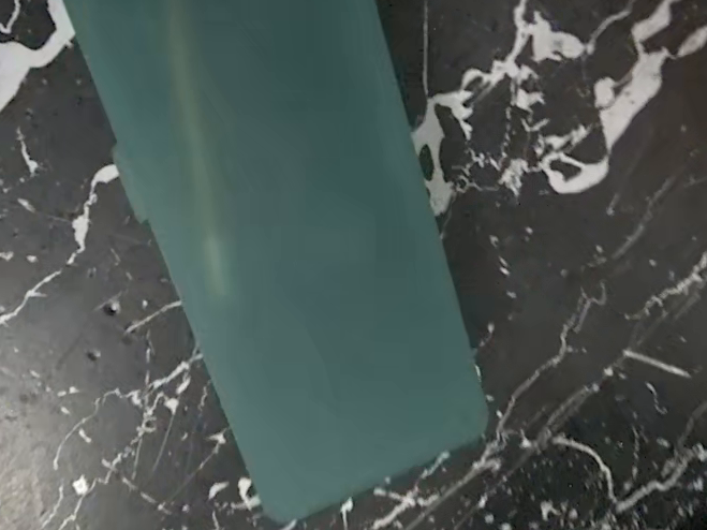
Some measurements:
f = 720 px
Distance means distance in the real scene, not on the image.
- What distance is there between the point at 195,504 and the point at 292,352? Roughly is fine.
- It's about 68 mm.
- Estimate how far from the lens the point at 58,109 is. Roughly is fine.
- I'd say 181 mm.
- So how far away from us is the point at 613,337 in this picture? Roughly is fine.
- It's about 242 mm away.
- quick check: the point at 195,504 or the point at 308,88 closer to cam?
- The point at 308,88 is closer.
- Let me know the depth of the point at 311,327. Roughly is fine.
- Maybe 187 mm.
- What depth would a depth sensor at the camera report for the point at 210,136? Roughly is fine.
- It's about 166 mm away.
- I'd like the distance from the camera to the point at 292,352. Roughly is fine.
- It's 188 mm away.
